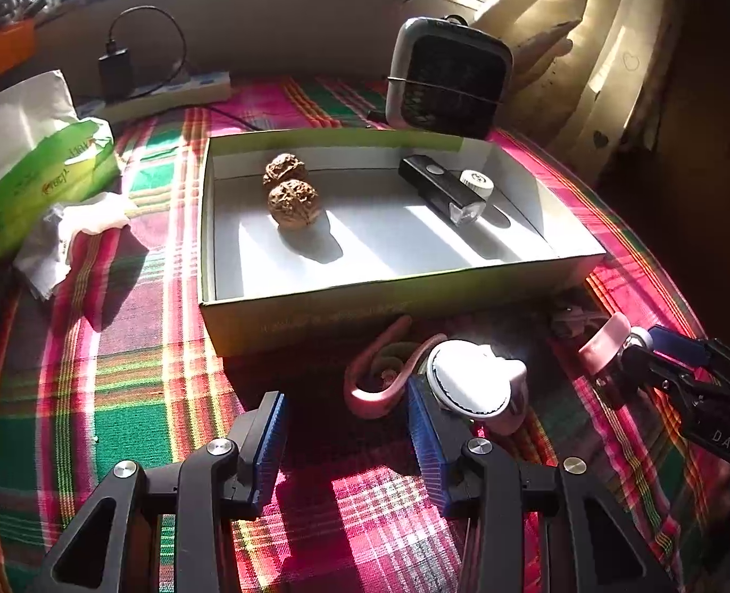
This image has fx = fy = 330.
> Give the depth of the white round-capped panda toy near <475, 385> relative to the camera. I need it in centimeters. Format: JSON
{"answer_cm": 11}
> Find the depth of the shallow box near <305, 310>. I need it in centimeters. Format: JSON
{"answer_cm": 12}
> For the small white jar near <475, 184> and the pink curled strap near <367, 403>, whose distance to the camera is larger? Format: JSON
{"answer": "small white jar"}
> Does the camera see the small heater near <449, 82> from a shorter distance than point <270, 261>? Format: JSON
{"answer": false}
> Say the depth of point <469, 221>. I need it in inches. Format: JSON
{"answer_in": 9}
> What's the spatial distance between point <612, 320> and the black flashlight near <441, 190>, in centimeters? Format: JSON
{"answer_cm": 14}
